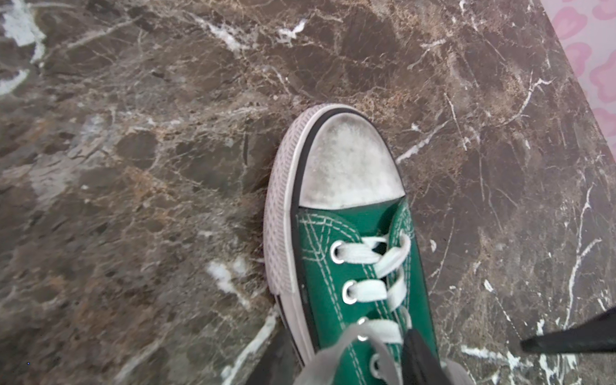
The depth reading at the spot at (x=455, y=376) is 168 mm.
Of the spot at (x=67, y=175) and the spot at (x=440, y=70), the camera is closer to the spot at (x=67, y=175).
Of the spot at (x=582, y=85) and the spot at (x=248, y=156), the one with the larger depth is the spot at (x=582, y=85).
